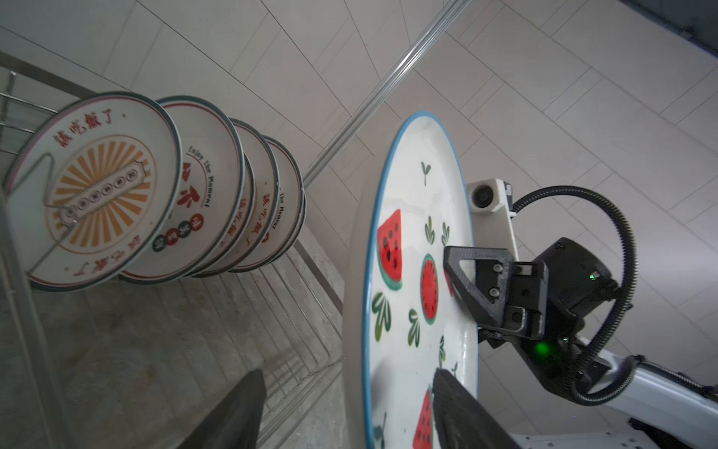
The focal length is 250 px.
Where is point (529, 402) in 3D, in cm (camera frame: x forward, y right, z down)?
(63.5, 46.7, 38.8)

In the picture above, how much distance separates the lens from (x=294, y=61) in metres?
0.57

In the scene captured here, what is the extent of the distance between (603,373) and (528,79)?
0.68 m

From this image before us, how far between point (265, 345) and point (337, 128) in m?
0.67

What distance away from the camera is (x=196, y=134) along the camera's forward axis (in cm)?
26.6

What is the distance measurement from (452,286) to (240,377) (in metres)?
0.28

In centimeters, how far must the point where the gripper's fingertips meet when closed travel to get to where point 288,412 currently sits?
30.4

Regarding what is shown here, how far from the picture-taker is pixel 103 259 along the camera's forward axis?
215mm

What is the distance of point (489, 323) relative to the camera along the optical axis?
220mm

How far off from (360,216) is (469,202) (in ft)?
0.71

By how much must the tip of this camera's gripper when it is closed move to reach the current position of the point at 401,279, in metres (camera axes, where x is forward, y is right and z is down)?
(0.037, 0.029, -0.031)

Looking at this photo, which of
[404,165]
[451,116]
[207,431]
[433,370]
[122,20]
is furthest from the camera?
[451,116]

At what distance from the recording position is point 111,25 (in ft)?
1.20

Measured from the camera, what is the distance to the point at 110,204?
23.1cm

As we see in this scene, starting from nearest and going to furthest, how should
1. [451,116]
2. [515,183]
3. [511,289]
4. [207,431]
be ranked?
1. [207,431]
2. [511,289]
3. [515,183]
4. [451,116]

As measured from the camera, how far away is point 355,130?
33.06 inches

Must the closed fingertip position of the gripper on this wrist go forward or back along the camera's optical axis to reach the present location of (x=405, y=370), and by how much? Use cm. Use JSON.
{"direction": "forward", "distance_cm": 3.3}

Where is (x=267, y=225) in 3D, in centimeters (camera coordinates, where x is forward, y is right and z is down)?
(30.3, -9.6, -1.5)

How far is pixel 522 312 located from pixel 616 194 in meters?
0.63

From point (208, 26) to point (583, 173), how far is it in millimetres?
858

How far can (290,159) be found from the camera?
0.37 metres

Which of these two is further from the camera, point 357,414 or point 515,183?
point 515,183

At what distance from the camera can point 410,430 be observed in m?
0.12

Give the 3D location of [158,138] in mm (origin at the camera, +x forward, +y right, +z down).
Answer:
(236, -178, -89)

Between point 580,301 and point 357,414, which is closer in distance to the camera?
point 357,414

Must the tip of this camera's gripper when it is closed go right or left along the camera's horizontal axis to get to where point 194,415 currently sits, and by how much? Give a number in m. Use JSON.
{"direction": "left", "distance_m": 0.156}

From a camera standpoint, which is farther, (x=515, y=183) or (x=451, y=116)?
(x=451, y=116)
